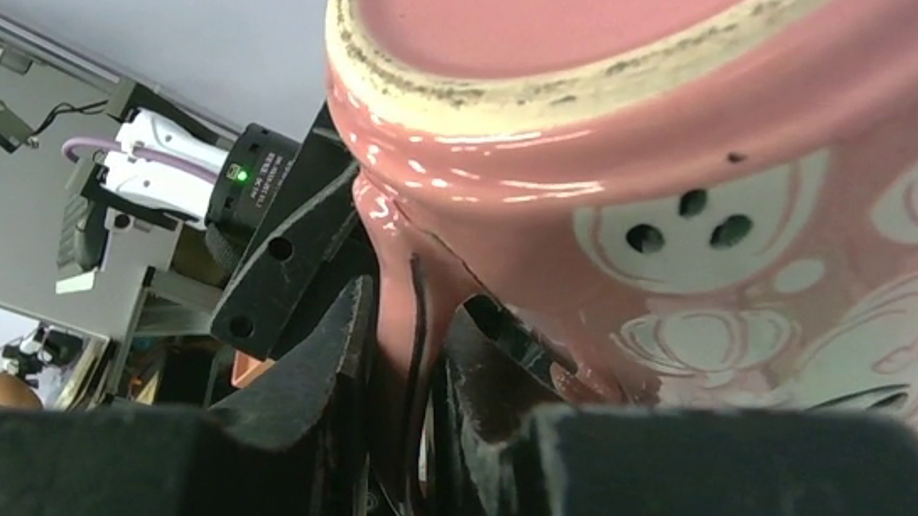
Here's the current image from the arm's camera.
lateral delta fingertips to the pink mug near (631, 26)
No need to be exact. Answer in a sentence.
Laterally, the pink mug near (631, 26) lies away from the gripper tips by 3 cm to the right.
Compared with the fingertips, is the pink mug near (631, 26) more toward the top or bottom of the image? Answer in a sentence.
The pink mug near (631, 26) is nearer the top of the image than the fingertips.
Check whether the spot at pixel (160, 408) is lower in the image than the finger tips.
Yes.
